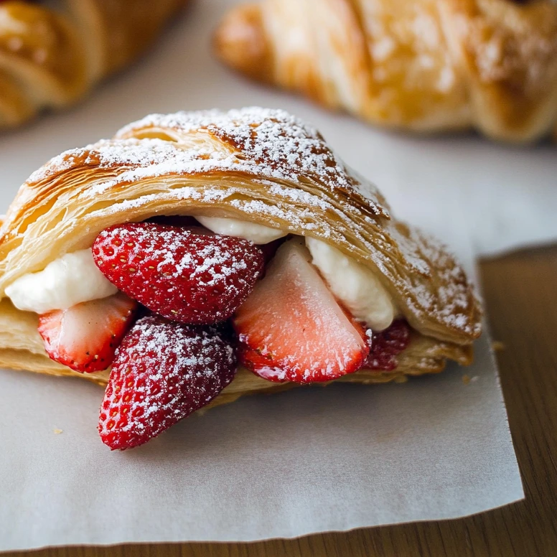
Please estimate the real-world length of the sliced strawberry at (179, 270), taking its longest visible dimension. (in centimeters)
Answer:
Looks like 3.6 cm.
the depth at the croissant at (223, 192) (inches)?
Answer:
Roughly 11.1 in.
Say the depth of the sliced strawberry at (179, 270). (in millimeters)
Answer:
About 276 mm.
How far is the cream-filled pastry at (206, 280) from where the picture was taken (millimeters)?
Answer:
The camera is 277 mm from the cream-filled pastry at (206, 280).
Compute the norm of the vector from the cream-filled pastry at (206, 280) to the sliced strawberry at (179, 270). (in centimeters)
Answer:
I get 0.6 cm.
